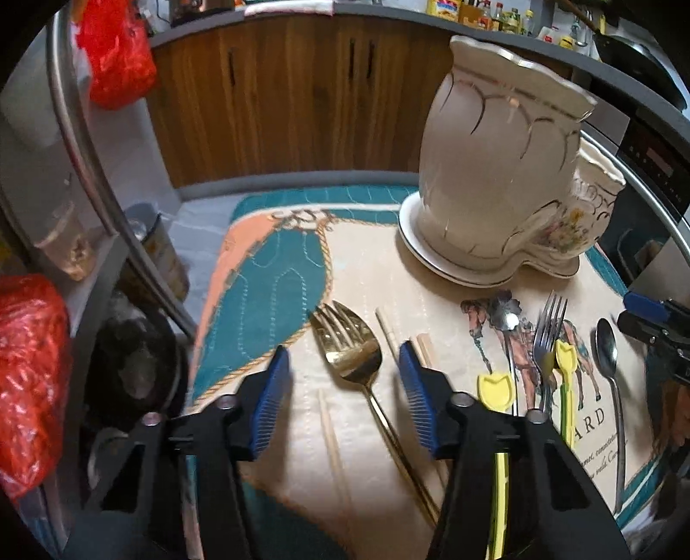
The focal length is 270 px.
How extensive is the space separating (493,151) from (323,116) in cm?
91.9

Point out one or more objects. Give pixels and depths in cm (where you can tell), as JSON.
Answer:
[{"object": "silver fork", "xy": [548, 328], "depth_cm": 15.8}, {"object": "cream double ceramic holder", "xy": [496, 164], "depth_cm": 9.8}, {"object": "patterned mat", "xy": [276, 276], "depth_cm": 17.0}, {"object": "silver spoon", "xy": [608, 345]}]

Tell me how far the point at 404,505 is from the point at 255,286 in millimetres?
155

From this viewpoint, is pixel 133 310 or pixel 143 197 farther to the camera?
pixel 143 197

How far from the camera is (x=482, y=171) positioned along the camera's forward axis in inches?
4.14

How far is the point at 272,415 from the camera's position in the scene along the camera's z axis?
0.087 metres

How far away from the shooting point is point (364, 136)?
2.963 feet

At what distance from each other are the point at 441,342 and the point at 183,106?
1.072m

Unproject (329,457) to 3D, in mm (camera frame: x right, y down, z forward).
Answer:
(-8, 84, 110)

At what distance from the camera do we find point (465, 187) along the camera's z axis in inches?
4.66

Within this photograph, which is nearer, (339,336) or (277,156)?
(339,336)

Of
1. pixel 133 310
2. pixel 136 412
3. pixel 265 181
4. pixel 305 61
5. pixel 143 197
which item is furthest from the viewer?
pixel 265 181

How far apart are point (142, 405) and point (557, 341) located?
27.05 inches

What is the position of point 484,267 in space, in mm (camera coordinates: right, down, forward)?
(91, -11, 159)

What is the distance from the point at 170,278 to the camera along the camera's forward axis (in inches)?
25.27

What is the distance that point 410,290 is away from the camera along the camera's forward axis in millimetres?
173

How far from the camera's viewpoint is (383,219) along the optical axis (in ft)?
0.696

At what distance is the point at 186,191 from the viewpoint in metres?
0.979
